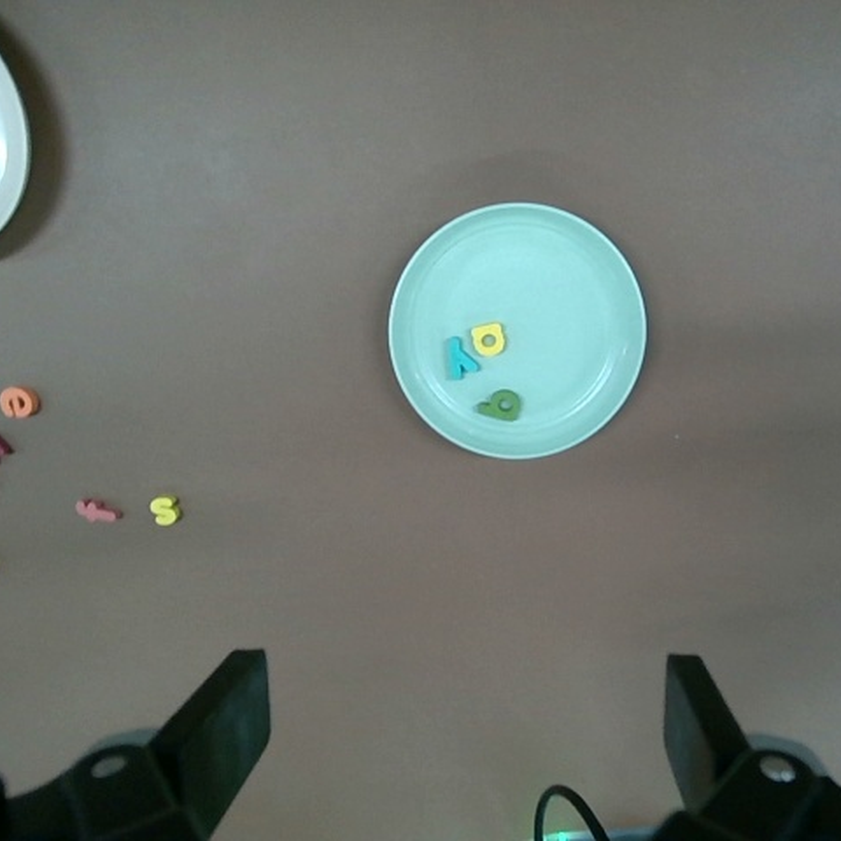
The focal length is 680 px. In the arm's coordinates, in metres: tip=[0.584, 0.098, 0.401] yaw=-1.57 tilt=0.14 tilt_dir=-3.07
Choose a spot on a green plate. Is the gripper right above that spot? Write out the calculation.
Green plate: at (568, 298)
Spot straight below the gripper: (494, 373)
Gap right in the image ≈ 0.059 m
Gap up in the image ≈ 0.059 m
Image right, in the arm's axes = (cos(yaw), sin(yaw)) = (cos(-1.57), sin(-1.57)) = (0.001, -1.000)
Image up, in the arm's axes = (-sin(yaw), cos(yaw)) = (1.000, 0.001)
Move = gap right × image right + gap up × image up = 0.059 × (0.001, -1.000) + 0.059 × (1.000, 0.001) = (0.059, -0.059) m
New position = tip + move = (0.584, 0.098) + (0.059, -0.059) = (0.643, 0.039) m
Distance to move = √(0.059² + (-0.059)²) = 0.083 m
Lined up (within 0.02 m)? 0.083 ≥ 0.02, so no
